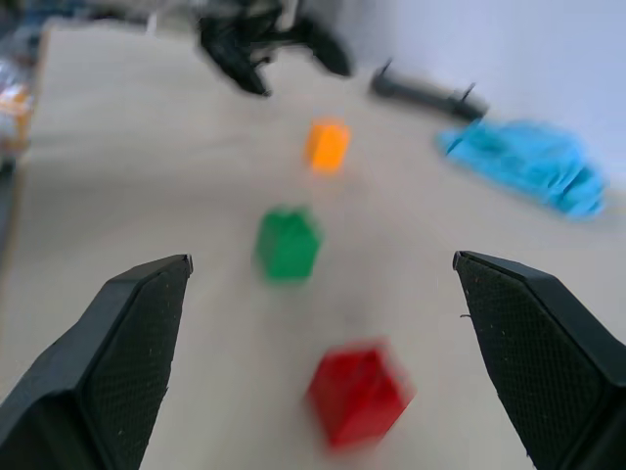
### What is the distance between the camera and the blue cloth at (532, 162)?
Measured from the camera, the blue cloth at (532, 162) is 488 mm away.

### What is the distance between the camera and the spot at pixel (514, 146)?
Measured from the camera, the spot at pixel (514, 146) is 501 mm away.

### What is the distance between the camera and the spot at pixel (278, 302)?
Measured from the camera, the spot at pixel (278, 302) is 242 mm away.

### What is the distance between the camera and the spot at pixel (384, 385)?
Measured from the camera, the spot at pixel (384, 385) is 166 mm away.

